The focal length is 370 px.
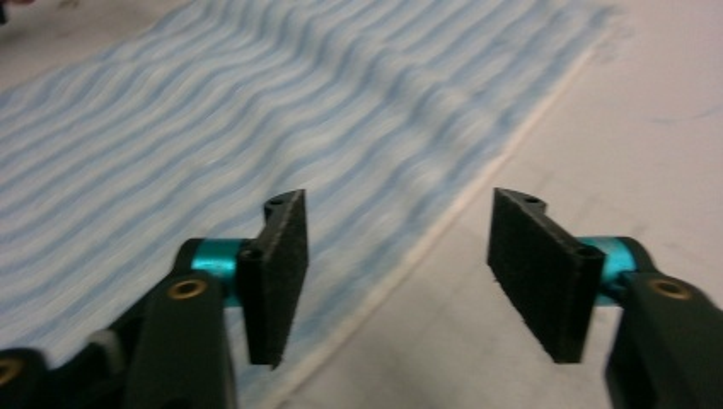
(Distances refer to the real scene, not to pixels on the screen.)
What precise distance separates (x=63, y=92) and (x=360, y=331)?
0.782 ft

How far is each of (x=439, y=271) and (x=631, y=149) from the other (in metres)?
0.111

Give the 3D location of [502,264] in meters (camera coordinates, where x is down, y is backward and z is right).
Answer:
(0.016, -0.094, 0.036)

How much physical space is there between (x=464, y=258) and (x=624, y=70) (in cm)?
15.1

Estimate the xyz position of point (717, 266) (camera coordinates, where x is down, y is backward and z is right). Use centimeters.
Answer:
(2.3, -13.5, 13.0)

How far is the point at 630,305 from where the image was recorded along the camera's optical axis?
0.064m

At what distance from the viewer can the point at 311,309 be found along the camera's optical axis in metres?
0.138

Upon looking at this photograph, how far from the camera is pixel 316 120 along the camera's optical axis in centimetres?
19.8

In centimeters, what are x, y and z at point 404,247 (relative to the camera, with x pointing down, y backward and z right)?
(1.8, -15.0, 1.8)

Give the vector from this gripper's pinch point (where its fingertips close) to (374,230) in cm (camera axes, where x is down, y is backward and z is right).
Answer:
(0.5, -4.3, -0.3)

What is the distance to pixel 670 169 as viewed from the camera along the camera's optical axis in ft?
0.528

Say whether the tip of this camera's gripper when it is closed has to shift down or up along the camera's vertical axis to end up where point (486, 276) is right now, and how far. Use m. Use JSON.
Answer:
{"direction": "down", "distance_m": 0.021}

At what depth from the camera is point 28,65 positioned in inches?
10.11

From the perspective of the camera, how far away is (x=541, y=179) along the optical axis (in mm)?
164

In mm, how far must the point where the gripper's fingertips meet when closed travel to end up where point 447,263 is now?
44

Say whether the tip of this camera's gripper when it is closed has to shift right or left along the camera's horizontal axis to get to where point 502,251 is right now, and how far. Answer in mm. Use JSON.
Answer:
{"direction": "right", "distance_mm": 27}

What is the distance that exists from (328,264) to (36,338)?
0.114 m

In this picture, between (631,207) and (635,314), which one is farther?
(631,207)

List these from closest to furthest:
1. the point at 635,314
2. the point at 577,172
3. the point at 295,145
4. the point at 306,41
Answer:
the point at 635,314 < the point at 577,172 < the point at 295,145 < the point at 306,41

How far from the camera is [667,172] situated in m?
0.160

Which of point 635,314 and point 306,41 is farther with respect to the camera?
point 306,41

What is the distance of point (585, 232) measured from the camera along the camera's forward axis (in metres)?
0.147

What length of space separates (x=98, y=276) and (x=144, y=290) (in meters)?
0.024

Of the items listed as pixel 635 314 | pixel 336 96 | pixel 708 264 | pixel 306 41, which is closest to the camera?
pixel 635 314

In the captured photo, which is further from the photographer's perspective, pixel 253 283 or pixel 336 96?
pixel 336 96

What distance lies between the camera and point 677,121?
176 millimetres

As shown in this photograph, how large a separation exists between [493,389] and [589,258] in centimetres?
7.2
